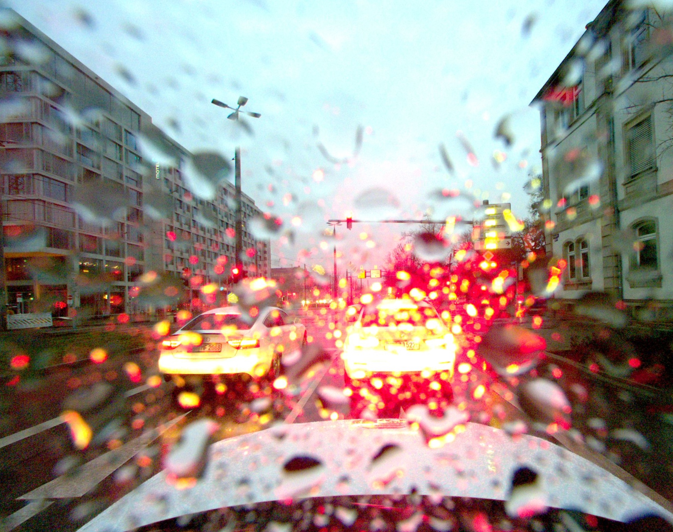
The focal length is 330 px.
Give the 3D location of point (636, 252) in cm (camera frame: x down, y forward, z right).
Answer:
(-54, 1135, 1133)

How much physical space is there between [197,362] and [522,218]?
1512 cm

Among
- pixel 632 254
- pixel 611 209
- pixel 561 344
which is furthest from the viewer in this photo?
pixel 611 209

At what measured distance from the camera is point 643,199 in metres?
10.9

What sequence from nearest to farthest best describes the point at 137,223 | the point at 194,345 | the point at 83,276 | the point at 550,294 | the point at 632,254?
the point at 194,345, the point at 632,254, the point at 550,294, the point at 83,276, the point at 137,223

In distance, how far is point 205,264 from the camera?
77.8 metres

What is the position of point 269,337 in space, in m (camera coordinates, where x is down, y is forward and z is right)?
(1.24, 5.87, -1.14)

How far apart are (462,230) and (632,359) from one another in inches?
448

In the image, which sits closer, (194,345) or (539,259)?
(194,345)

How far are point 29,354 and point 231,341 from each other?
348 inches

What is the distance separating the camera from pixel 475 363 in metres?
4.59

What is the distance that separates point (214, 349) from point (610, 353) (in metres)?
7.12

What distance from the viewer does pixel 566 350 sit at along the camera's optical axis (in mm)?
7599

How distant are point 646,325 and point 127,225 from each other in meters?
66.6

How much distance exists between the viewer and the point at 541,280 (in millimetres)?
14531

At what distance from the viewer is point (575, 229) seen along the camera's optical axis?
14710 mm

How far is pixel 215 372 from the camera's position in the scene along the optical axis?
17.1ft

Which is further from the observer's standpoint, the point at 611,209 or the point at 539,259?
the point at 539,259

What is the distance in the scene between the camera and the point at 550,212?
1696 centimetres

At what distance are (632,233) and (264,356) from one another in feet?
45.7

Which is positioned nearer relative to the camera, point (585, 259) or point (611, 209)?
point (611, 209)

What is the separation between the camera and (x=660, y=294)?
33.0 feet

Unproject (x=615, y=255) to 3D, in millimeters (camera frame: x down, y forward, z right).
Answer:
(-448, 12069, 11131)
